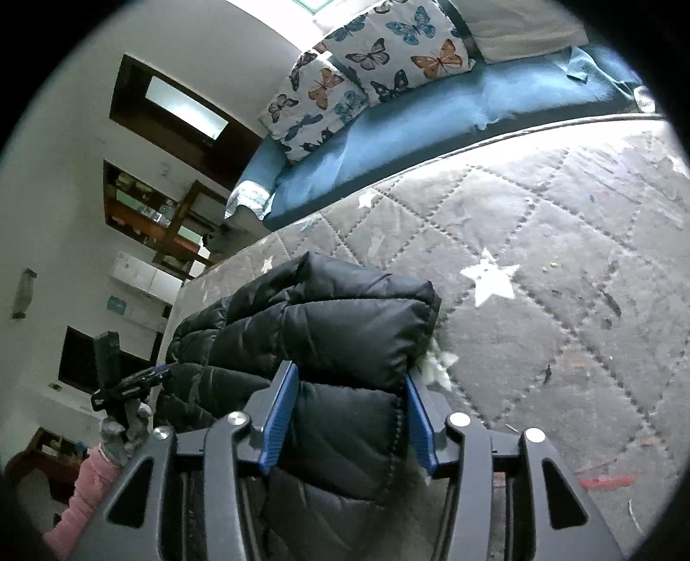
Question: Need the farther of point (x=404, y=347) and point (x=186, y=215) from the camera. Tell me briefly.
Answer: I think point (x=186, y=215).

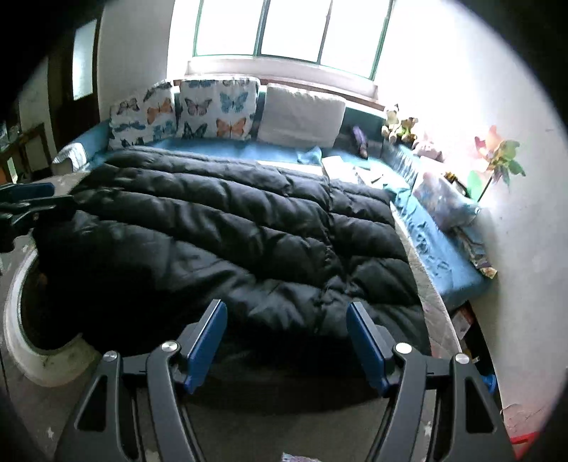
Question: Need the farther of point (x=194, y=94) and point (x=348, y=375) from the camera. Tell me briefly.
Answer: I think point (x=194, y=94).

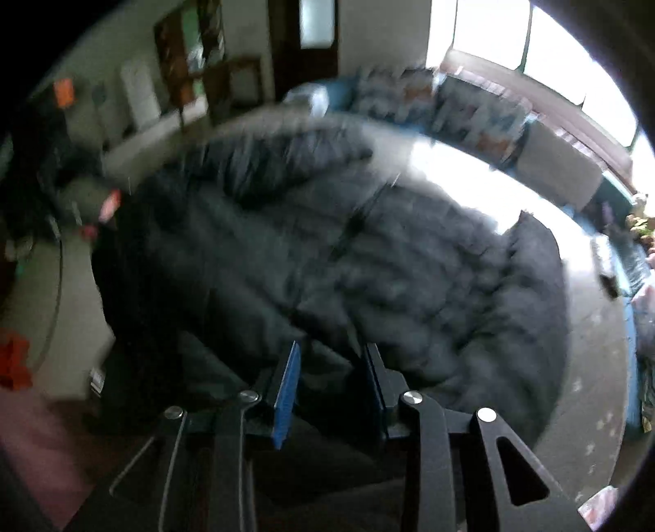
Question: Need the farther of point (x=509, y=442) and point (x=150, y=156) from the camera. Tell me briefly.
Answer: I think point (x=150, y=156).

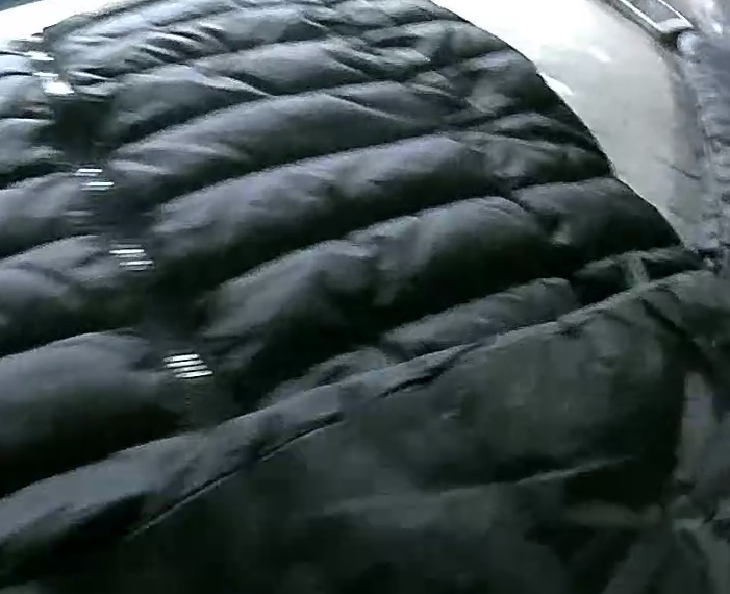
Question: Need the farther of point (x=456, y=188) and point (x=198, y=518) from the camera. Tell me briefly.
Answer: I think point (x=456, y=188).

